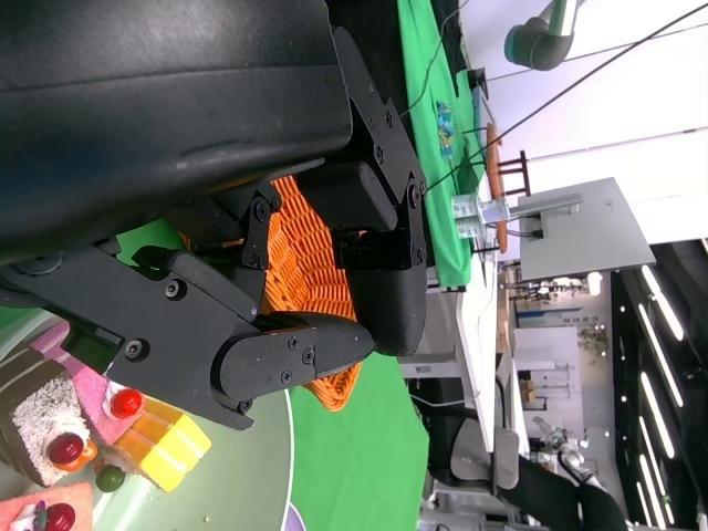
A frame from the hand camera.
For my depth test, please say which of the surface at x=366, y=48 and the surface at x=666, y=122 is the farther object.
surface at x=666, y=122
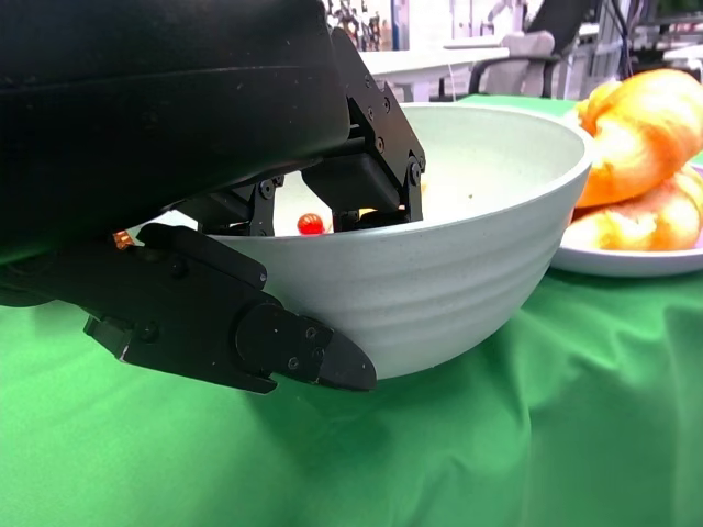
For my depth test, please say which of the surface at x=658, y=29 and the surface at x=241, y=158 is the farther object.
surface at x=658, y=29
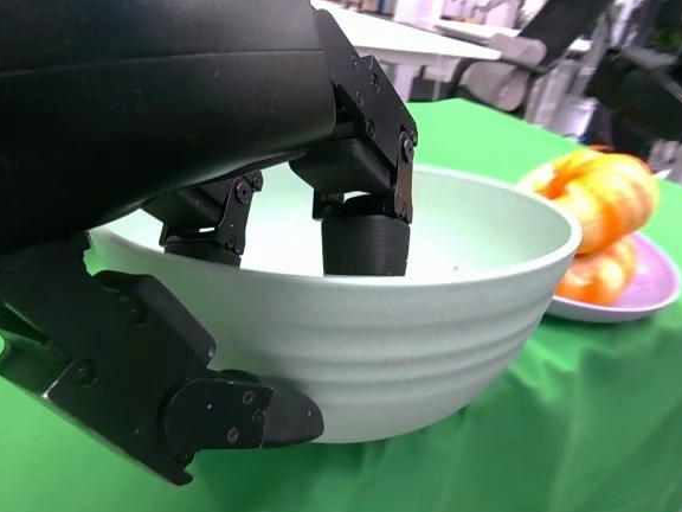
For my depth test, please say which of the surface at x=454, y=487 and the surface at x=177, y=368 is the farther object.
surface at x=454, y=487
